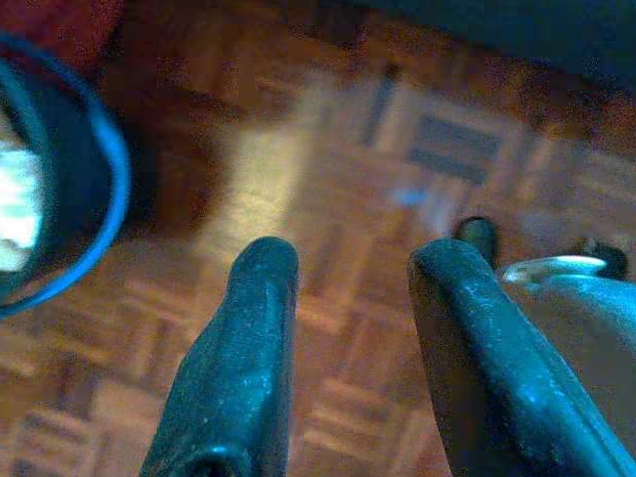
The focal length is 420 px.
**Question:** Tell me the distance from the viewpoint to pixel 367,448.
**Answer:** Depth: 0.703 meters.

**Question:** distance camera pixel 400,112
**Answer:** Depth: 0.613 meters.

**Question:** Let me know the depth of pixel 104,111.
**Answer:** Close to 0.476 meters.

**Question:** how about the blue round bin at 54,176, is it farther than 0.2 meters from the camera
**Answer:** yes

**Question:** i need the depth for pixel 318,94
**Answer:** Depth: 0.615 meters.

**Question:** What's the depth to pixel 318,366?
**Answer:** Close to 0.684 meters.

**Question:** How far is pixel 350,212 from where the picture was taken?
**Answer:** 0.640 meters or so.

